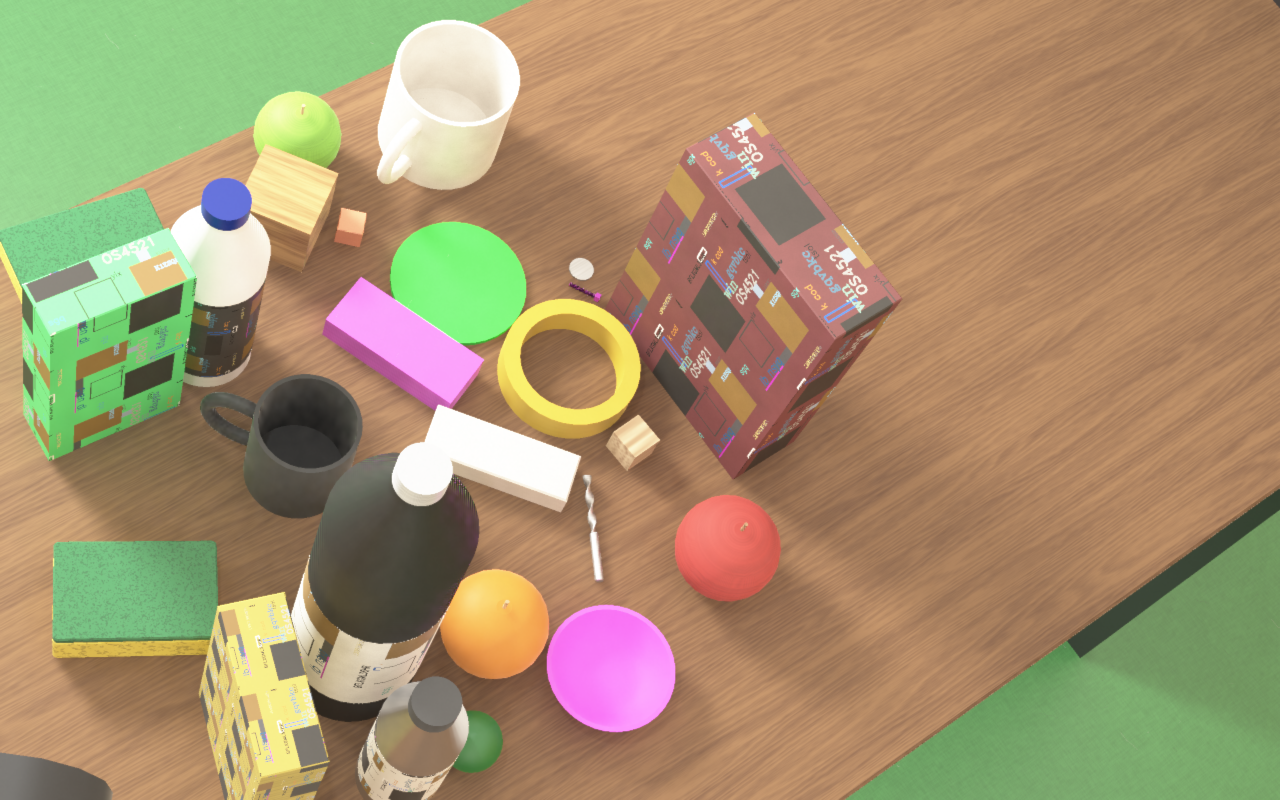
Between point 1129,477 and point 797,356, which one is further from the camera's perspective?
point 1129,477

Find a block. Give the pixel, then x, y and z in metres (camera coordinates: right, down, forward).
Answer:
[402, 346], at (-0.165, -0.037, 1.466)

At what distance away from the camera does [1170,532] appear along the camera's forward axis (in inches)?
62.47

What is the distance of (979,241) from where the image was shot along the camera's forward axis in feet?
5.444

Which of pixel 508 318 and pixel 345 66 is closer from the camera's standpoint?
pixel 508 318

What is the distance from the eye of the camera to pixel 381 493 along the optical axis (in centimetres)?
113.5

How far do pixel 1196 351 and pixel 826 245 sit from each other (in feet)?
1.500

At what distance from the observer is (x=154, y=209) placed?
145.8 cm

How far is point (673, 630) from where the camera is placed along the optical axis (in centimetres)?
145.0

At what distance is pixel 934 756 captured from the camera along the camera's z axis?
2457 mm

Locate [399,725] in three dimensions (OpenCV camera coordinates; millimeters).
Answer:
(-142, 192, 1241)

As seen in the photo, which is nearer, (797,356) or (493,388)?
(797,356)

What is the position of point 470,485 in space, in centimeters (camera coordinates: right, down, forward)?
(-11.7, 5.9, 145.9)

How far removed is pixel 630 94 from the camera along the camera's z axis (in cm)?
163.6

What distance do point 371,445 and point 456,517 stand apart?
12.26 inches

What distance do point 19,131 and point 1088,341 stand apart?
1417mm

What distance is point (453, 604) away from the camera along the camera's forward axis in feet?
4.475

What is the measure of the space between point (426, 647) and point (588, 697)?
0.160 metres
